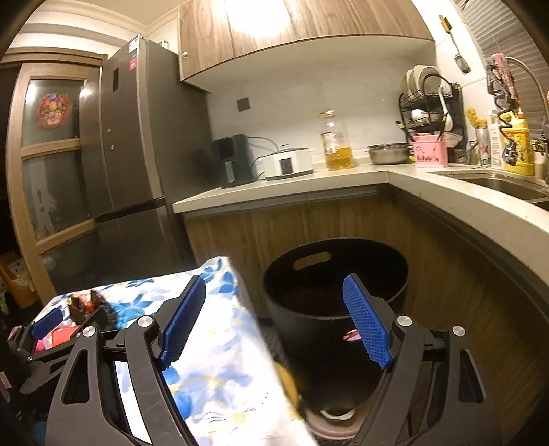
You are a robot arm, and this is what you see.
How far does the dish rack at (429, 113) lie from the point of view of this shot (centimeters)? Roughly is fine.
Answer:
70 cm
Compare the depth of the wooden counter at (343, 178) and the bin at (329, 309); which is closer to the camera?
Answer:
The bin
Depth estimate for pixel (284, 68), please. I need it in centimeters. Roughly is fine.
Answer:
111 cm
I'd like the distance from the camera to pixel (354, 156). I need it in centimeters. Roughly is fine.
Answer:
122 cm
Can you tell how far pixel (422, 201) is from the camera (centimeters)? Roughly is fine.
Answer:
47 cm
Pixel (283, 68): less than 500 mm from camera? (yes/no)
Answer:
No
